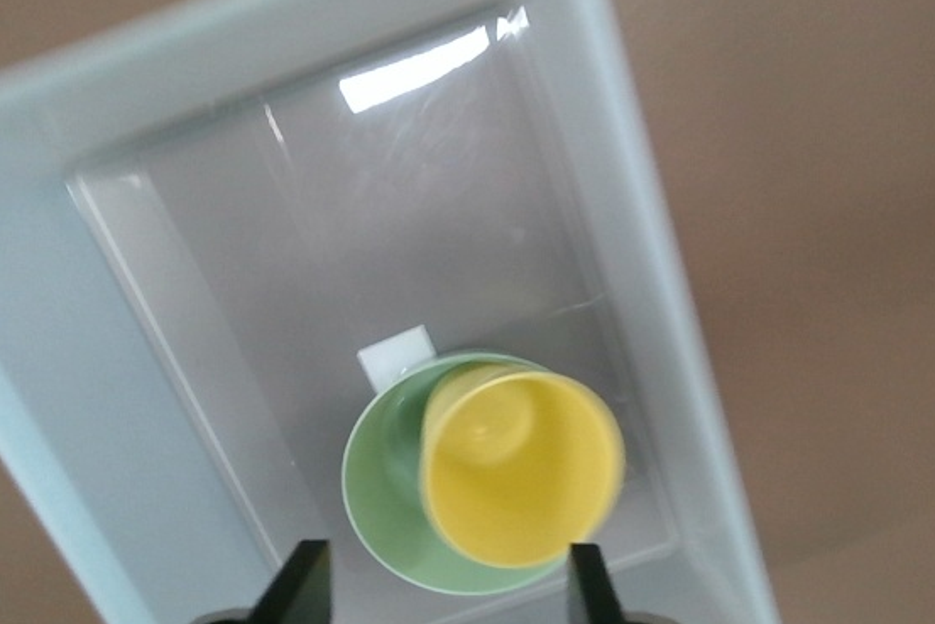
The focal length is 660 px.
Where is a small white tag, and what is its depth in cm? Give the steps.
Location: (396, 355)
Edges: (365, 374), (430, 342)
Size in pixels = sqrt((430 - 365)^2 + (374 - 342)^2) = 72 px
Physical size: about 3.7 cm
Distance from the camera = focal length * physical size / size in pixels = 660 * 3.7 / 72 = 33.9 cm
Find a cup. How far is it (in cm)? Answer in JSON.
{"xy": [523, 464], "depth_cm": 30.9}
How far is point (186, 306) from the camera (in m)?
0.318
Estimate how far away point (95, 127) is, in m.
0.274
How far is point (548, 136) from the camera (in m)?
0.301
